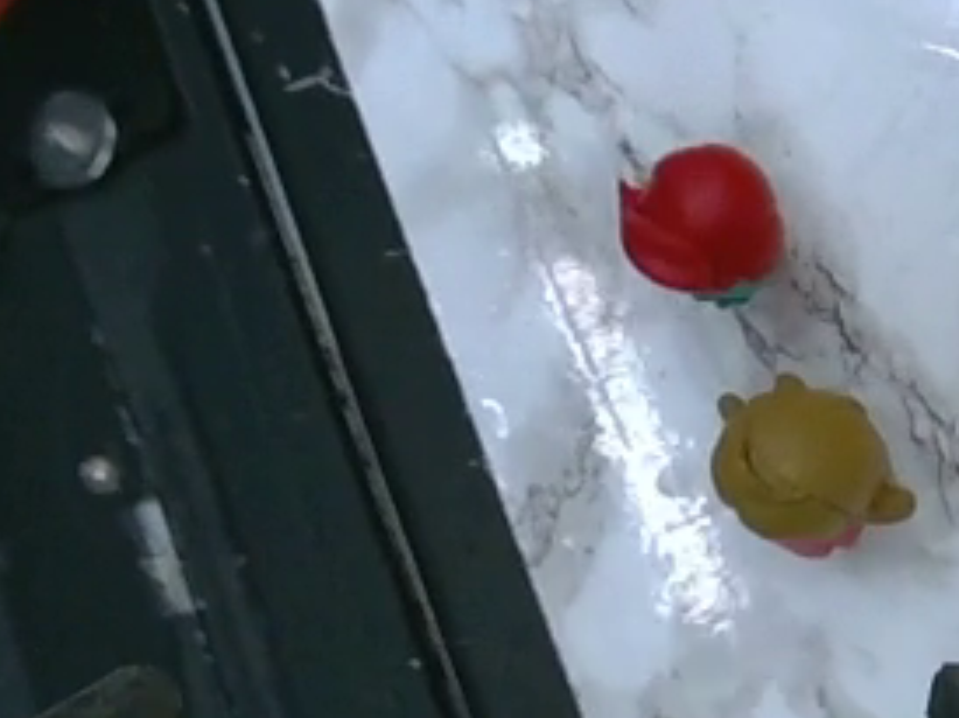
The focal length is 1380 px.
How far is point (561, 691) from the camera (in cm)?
36.5
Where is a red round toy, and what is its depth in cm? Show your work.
Position in the image: (701, 229)
Edges: (621, 225), (782, 225)
Size in the image = 782 - 621 = 161 px
True size ~ 3.7 cm
Depth = focal length * true size / size in the image = 1380 * 3.7 / 161 = 31.7 cm
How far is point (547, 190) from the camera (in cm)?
37.0
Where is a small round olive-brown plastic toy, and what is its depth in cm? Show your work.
Position in the image: (799, 460)
Edges: (726, 502), (873, 428)
Size in the image = sqrt((873 - 726)**2 + (502 - 428)**2) = 165 px
True size ~ 3.7 cm
Depth = focal length * true size / size in the image = 1380 * 3.7 / 165 = 30.9 cm
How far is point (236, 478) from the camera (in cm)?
39.8
